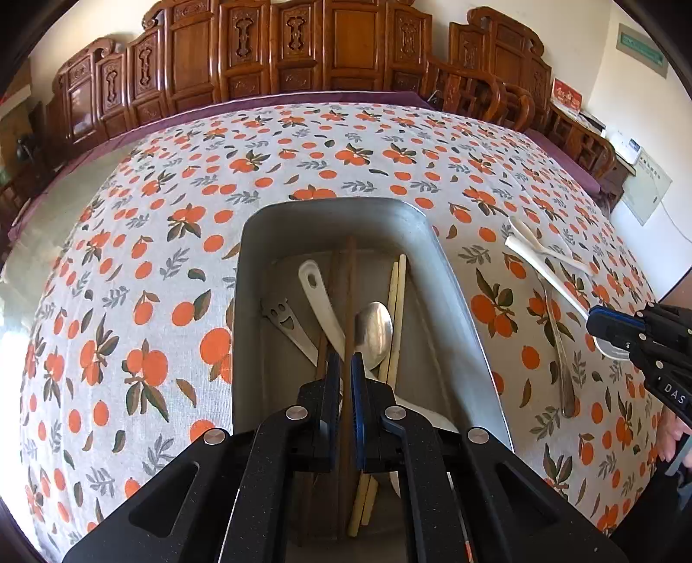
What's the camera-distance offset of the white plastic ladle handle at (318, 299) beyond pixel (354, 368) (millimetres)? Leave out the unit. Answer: 61
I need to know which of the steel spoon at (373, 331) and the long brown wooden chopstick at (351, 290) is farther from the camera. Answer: long brown wooden chopstick
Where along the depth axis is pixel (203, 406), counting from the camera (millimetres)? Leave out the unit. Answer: 144
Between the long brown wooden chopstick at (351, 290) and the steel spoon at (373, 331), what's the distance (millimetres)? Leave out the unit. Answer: 43
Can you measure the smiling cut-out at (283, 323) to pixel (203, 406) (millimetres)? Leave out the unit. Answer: 81
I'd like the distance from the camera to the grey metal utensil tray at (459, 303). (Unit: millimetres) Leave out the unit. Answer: 140
